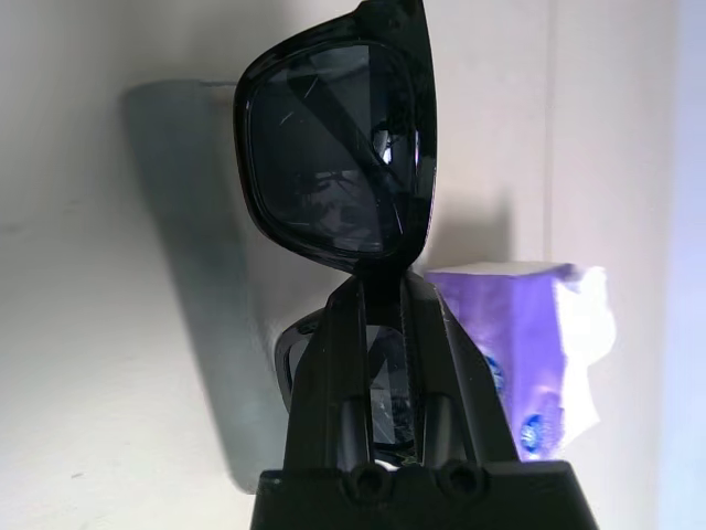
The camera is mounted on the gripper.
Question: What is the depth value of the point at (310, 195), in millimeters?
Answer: 120

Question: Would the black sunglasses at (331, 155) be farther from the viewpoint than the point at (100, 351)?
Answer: nope

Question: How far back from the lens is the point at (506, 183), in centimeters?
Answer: 35.1

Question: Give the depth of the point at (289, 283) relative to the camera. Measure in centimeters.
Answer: 21.0

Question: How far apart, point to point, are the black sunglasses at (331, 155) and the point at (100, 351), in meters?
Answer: 0.111

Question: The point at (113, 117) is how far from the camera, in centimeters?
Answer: 15.5

